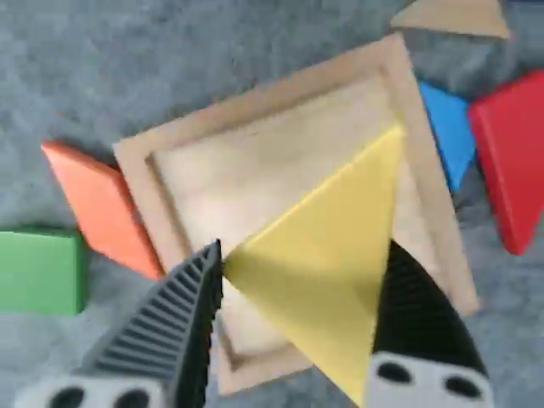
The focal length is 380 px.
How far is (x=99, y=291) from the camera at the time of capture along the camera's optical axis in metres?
0.174

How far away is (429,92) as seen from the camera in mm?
156

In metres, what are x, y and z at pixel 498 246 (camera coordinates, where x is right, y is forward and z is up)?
(0.101, 0.172, -0.019)

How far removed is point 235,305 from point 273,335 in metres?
0.022

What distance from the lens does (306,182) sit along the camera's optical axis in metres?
0.163

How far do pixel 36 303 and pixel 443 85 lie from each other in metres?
0.196

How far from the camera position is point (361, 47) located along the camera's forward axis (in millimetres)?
154

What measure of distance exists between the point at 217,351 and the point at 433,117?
0.136m

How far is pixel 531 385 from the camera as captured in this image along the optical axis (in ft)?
0.604

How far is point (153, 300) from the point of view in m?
0.097

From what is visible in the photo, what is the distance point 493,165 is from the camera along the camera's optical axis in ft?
0.505

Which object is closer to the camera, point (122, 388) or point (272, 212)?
point (122, 388)

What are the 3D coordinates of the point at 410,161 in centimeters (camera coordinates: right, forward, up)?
(5.7, 15.8, 1.7)

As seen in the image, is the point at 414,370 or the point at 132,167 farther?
the point at 132,167

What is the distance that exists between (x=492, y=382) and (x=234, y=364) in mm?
124

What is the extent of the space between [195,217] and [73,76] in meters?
0.077

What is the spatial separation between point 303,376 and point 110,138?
139 mm

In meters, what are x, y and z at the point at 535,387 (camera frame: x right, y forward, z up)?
(0.128, 0.184, -0.088)

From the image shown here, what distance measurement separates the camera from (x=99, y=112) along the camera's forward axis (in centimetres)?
16.3

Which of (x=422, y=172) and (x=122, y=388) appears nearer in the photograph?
(x=122, y=388)

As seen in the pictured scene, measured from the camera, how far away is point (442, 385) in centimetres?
7.1
